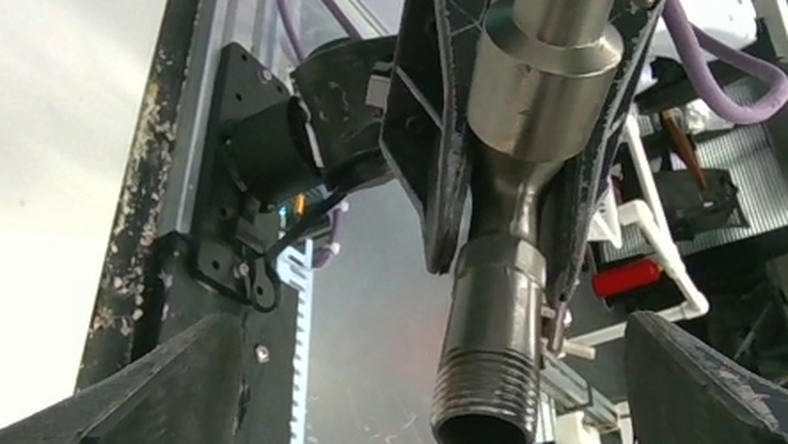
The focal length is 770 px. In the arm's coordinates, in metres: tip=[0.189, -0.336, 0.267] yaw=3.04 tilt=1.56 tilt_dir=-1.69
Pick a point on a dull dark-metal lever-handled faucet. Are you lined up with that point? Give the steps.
Dull dark-metal lever-handled faucet: at (552, 45)
Where the gripper would land if lowered vertically: (431, 320)
Error right in the picture ≈ -0.014 m, ignoring height (the point only appears right of the landing spot because of the viewpoint)
Error up in the picture ≈ 0.044 m
Picture right, in the arm's axes = (cos(yaw), sin(yaw)) = (cos(3.04), sin(3.04)) = (-0.995, 0.101)
Picture up, in the arm's axes = (-sin(yaw), cos(yaw)) = (-0.101, -0.995)
Move = error right × picture right + error up × picture up = -0.014 × (-0.995, 0.101) + 0.044 × (-0.101, -0.995) = (0.009, -0.045) m
Target = tip + move = (0.189, -0.336) + (0.009, -0.045) = (0.198, -0.381) m
Distance to move = √(0.009² + (-0.045)²) = 0.046 m
Lined up (within 0.02 m)? 0.046 ≥ 0.02, so no
